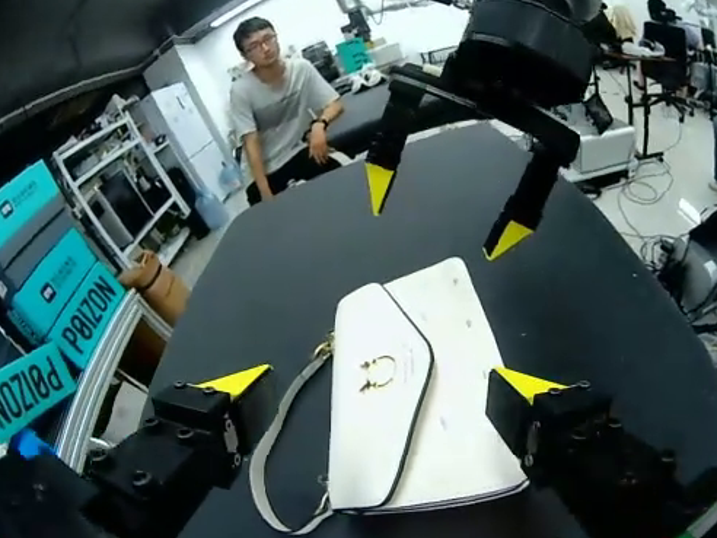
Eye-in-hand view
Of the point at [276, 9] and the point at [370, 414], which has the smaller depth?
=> point at [370, 414]
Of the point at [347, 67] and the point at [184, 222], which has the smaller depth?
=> point at [184, 222]
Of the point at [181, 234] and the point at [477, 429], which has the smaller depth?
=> point at [477, 429]
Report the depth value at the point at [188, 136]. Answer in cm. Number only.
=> 366
